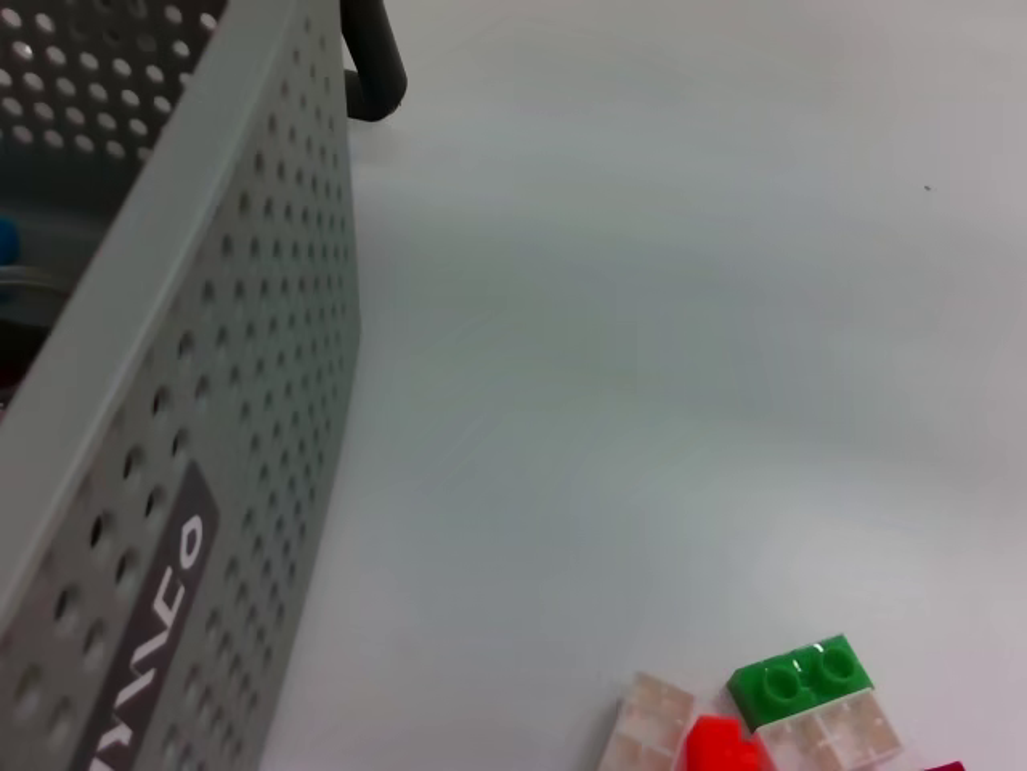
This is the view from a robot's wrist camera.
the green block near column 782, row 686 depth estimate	24 cm
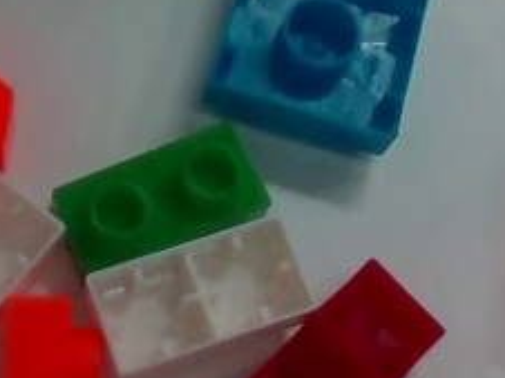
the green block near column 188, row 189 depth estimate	20 cm
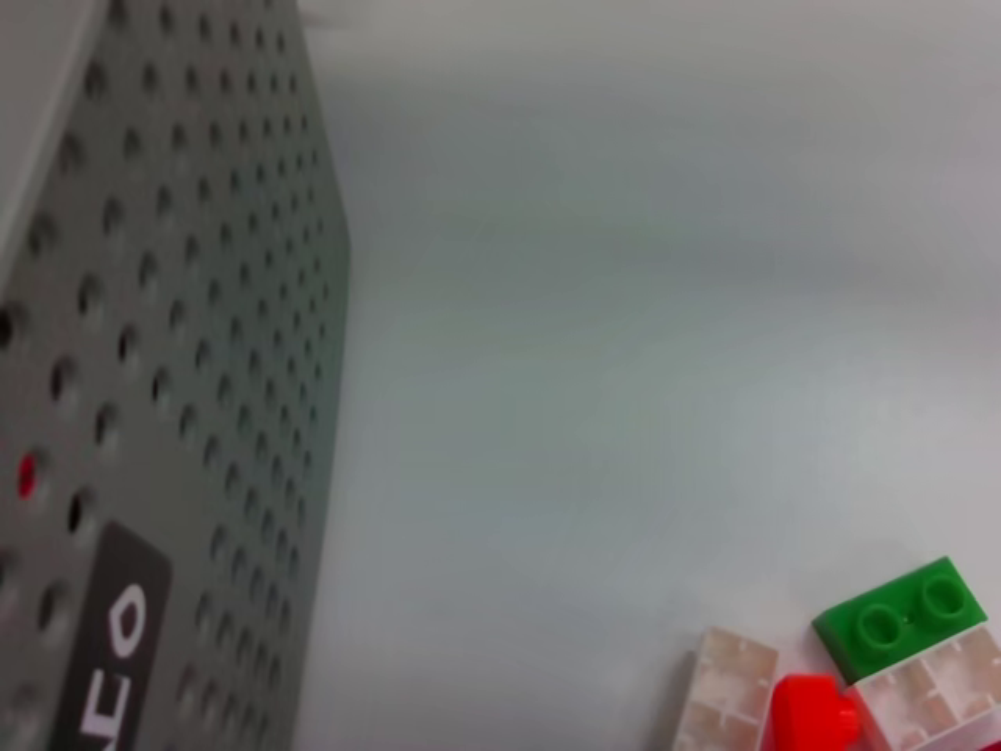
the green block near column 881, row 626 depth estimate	20 cm
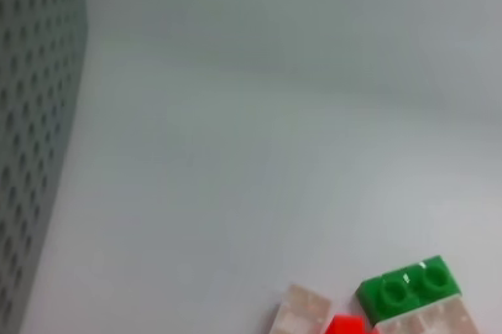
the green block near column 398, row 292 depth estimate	25 cm
